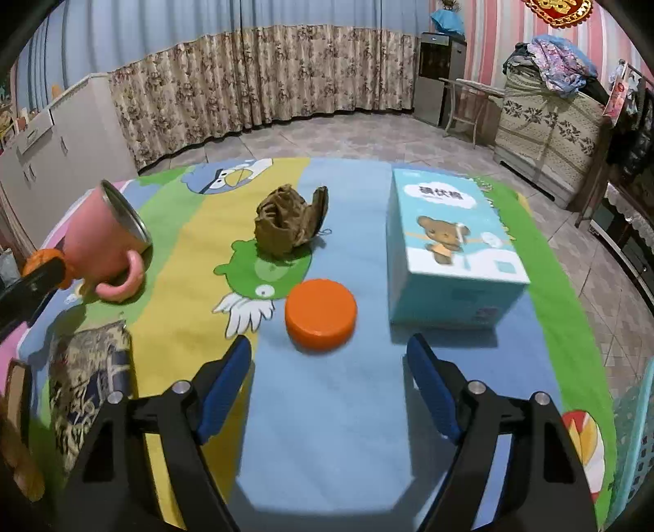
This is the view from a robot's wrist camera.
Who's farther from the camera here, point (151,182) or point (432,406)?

point (151,182)

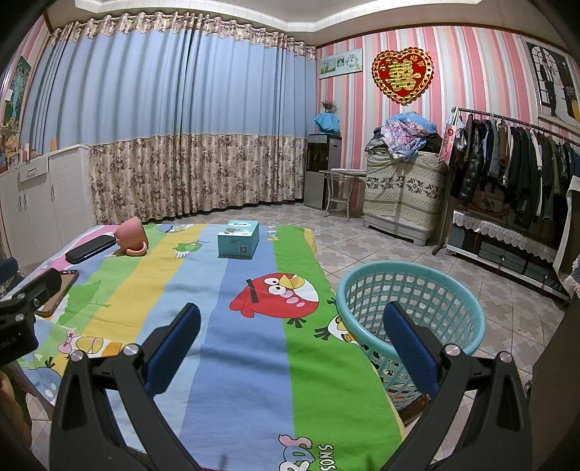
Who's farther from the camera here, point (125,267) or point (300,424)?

point (125,267)

